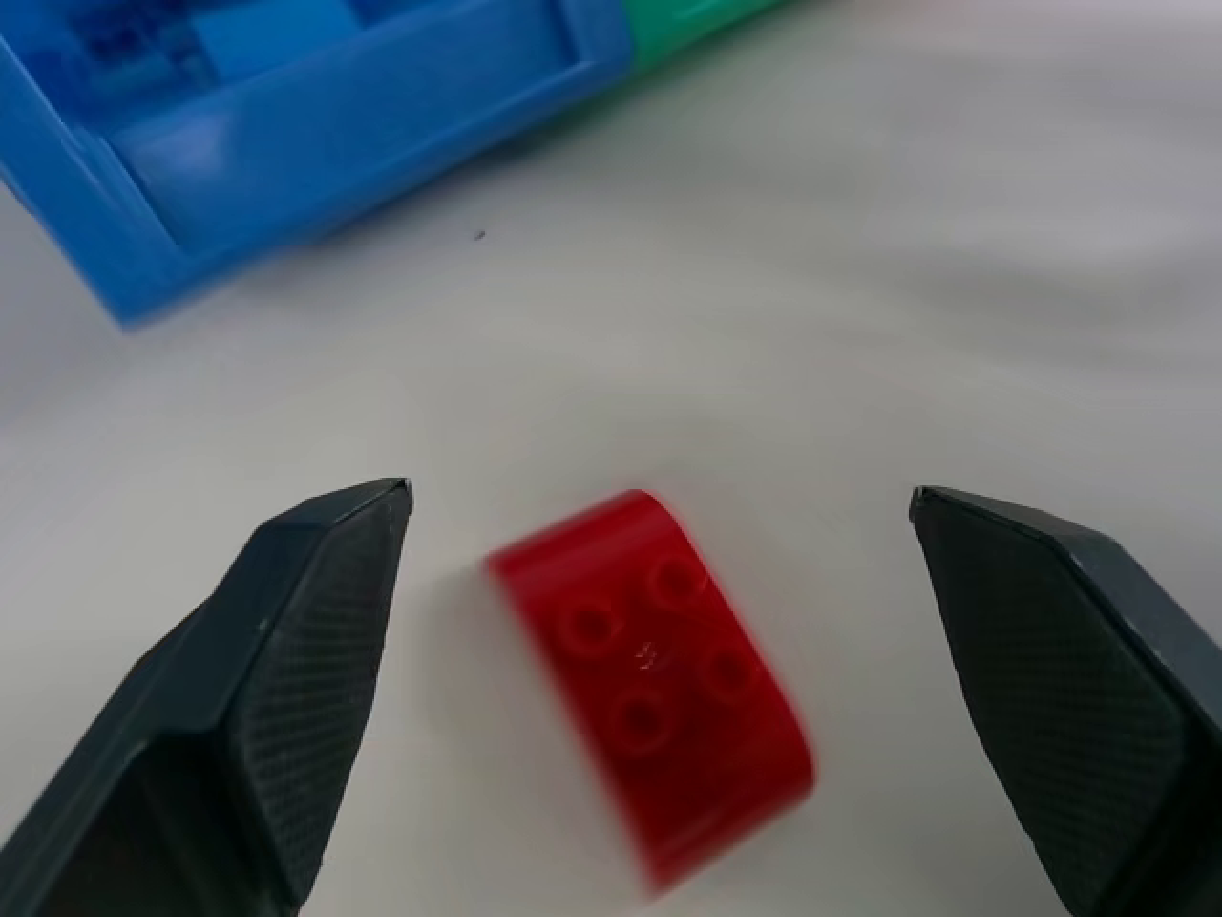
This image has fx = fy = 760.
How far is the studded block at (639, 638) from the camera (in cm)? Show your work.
Real size: about 5.6 cm
Edges: (577, 517), (742, 838)
Size in the image = sqrt((742 - 577)^2 + (838 - 517)^2) = 361 px
Distance = focal length * real size / size in the image = 760 * 5.6 / 361 = 11.8 cm
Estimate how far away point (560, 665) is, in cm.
11.2
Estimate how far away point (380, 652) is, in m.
0.090
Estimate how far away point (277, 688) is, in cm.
6.3
